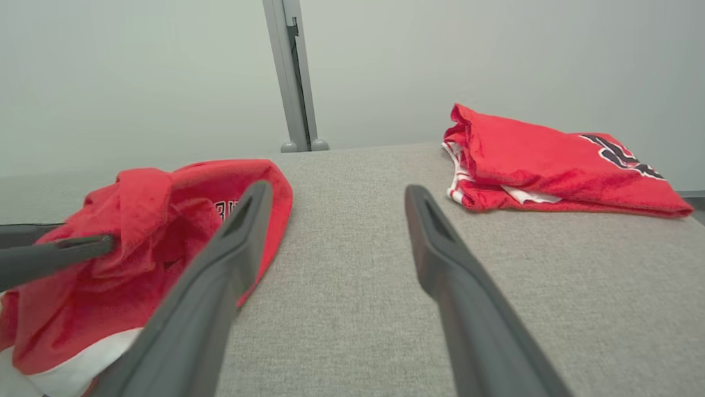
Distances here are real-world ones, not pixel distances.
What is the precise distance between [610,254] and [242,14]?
647mm

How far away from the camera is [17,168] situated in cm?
80.9

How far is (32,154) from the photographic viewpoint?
0.784m

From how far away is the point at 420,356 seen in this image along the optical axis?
0.219 meters

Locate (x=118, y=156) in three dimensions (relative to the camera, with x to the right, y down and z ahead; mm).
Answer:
(-558, -100, 781)

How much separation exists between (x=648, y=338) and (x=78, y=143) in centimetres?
102.3

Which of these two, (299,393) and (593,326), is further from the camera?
(593,326)

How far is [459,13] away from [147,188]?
595 mm

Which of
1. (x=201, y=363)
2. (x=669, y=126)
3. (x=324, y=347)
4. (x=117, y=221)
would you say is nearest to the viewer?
(x=201, y=363)

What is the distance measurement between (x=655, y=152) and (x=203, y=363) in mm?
973

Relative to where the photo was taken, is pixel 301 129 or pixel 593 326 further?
pixel 301 129

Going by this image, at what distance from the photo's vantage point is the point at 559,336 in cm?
22.5

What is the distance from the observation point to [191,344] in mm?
62

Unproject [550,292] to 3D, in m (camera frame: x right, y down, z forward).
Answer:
(0.142, 0.067, 0.251)

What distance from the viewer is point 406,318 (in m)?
0.241

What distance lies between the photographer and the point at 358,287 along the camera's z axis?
26.2cm

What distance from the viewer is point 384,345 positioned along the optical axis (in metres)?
0.226

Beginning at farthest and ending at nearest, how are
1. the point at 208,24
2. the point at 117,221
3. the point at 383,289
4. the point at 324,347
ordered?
the point at 208,24, the point at 383,289, the point at 324,347, the point at 117,221

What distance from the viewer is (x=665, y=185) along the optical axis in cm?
32.5

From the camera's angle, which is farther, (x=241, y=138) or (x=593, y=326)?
(x=241, y=138)

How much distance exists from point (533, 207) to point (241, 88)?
0.586m

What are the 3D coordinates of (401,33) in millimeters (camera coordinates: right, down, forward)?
(90, -307, 616)

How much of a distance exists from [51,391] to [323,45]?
0.612m
